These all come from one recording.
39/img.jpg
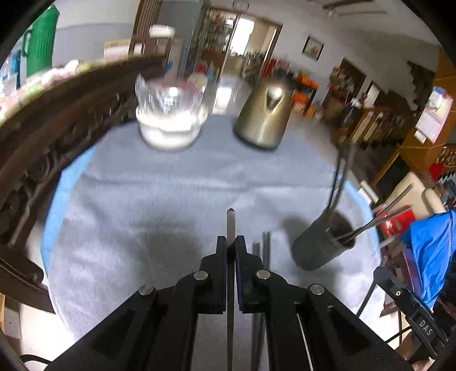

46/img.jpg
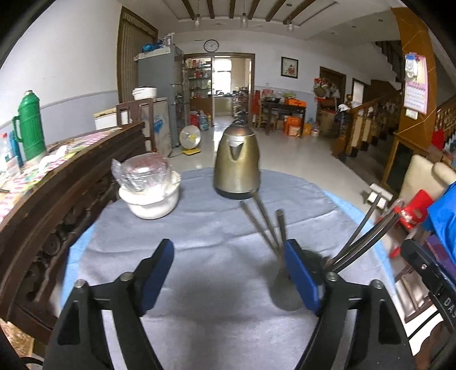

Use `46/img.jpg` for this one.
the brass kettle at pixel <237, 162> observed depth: 0.49 metres.
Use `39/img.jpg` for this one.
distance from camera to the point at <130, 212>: 0.27 metres.
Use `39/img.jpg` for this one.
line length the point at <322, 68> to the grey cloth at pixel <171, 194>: 5.00 metres.
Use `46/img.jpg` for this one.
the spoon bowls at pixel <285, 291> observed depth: 0.23 metres.
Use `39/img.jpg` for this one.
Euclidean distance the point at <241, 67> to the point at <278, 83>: 4.64 metres.
